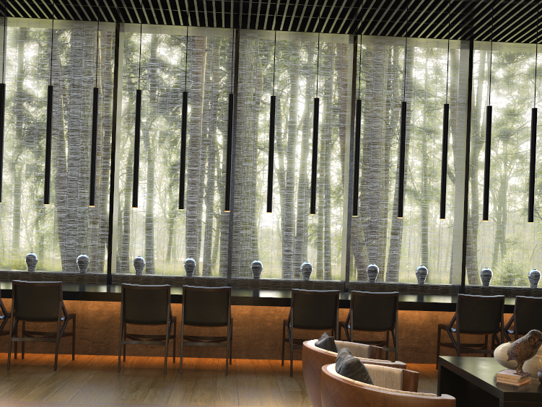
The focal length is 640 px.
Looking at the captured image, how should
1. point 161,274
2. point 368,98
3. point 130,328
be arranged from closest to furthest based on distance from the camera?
point 130,328 < point 161,274 < point 368,98

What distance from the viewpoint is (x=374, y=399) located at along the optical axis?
2969mm

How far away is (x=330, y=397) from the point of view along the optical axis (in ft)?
10.4

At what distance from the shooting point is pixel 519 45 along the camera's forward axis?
27.8 feet

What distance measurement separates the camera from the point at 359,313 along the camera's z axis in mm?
6127

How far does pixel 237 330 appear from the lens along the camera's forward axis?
6.77m

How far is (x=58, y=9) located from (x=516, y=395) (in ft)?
21.9

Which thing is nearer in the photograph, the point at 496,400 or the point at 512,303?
the point at 496,400

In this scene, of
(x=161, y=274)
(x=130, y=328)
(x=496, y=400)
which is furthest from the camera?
(x=161, y=274)

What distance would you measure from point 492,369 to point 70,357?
14.2ft

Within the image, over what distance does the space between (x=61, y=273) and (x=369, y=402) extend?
230 inches

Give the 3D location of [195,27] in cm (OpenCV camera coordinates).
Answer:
(-95, -220, 815)

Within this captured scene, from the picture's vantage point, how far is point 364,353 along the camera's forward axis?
14.6 ft

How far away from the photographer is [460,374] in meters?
3.92

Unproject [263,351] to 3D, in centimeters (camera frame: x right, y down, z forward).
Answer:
(-8, 159, 678)

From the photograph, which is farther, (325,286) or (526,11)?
(325,286)

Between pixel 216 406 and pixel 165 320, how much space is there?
1.46 meters

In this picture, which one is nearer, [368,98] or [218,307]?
[218,307]

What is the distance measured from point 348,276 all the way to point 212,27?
357 cm

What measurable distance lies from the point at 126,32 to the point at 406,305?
4.81m

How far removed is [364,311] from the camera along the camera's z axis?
241 inches

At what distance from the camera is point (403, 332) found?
271 inches

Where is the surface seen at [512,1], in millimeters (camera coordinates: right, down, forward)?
(2577, -2157, 7031)
